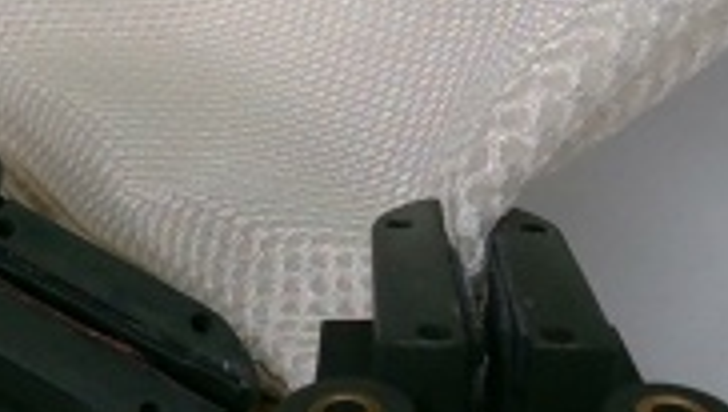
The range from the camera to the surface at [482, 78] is 18.6 cm.
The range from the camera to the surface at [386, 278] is 8.9 cm.
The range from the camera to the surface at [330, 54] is 20.3 cm.
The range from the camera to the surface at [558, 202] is 17.8 cm.
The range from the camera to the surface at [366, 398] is 7.2 cm.
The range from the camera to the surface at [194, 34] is 21.8 cm.
